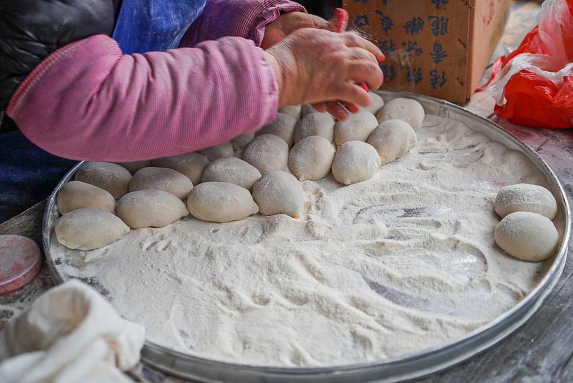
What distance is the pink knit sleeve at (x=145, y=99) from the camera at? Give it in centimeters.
87.1 centimeters
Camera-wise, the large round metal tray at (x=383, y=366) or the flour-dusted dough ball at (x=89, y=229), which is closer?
the large round metal tray
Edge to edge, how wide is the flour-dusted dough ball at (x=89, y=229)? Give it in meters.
0.051 meters
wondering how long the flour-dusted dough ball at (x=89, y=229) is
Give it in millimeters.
92 millimeters
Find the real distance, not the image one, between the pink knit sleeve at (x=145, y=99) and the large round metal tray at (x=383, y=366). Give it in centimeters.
38.1 centimeters
